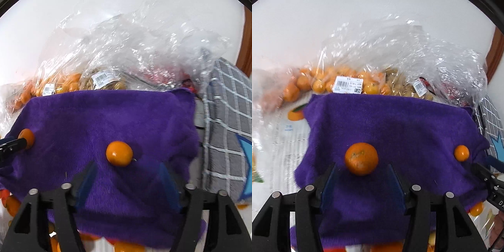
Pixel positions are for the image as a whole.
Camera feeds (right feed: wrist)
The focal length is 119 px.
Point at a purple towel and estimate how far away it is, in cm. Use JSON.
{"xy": [403, 126], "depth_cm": 20.5}
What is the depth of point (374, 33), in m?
0.19
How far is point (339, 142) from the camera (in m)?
0.17
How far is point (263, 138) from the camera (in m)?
0.17
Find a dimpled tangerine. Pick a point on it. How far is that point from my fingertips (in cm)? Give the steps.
Where the fingertips would meet: at (362, 165), depth ≈ 13.1 cm
Dimpled tangerine: at (361, 158), depth ≈ 13.7 cm
Ahead = object depth - fingertip depth = 13.7 - 13.1 = 0.6 cm
Right of the fingertips ≈ -0.1 cm
Down from the fingertips ≈ -0.6 cm
Straight-line distance = √(ahead² + right² + down²) = √(0.6² + (-0.1)² + (-0.6)²) = 0.9 cm
